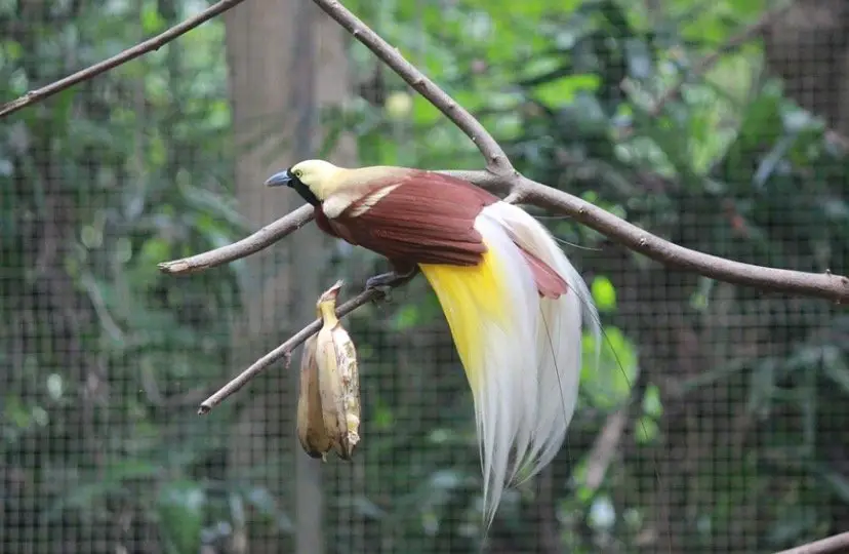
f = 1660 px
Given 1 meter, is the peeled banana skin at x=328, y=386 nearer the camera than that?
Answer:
No.
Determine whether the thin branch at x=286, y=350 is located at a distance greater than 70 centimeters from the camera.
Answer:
Yes.
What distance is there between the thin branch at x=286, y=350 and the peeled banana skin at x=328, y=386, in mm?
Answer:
103 millimeters.
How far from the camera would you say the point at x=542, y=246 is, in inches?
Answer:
67.9 inches.
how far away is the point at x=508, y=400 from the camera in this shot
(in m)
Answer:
1.683 meters.
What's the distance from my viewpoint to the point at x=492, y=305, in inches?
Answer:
65.6 inches.
